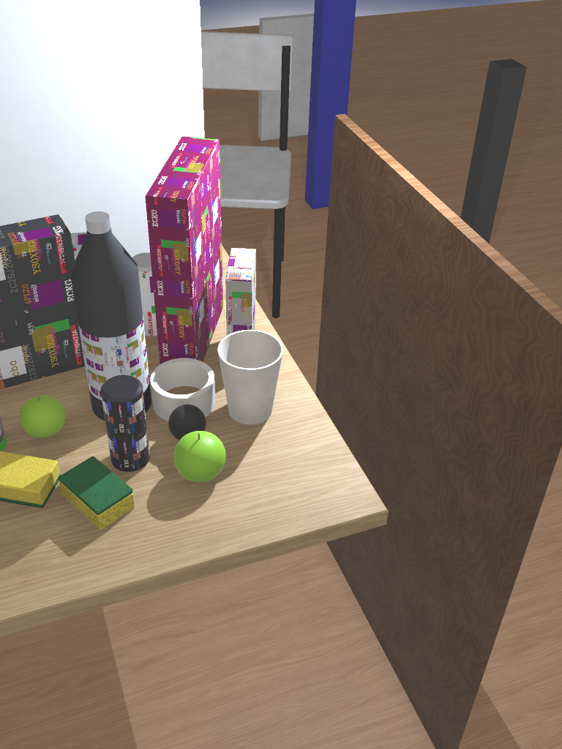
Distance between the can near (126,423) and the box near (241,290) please 27.0 cm
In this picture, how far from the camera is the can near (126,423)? 104.8 cm
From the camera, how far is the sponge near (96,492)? 103.2 cm
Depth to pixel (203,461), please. 105.7 cm
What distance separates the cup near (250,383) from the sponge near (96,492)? 25.3 cm
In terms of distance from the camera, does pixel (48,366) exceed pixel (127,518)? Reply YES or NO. YES
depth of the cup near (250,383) 112.5 cm
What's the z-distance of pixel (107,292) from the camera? 104.1 cm
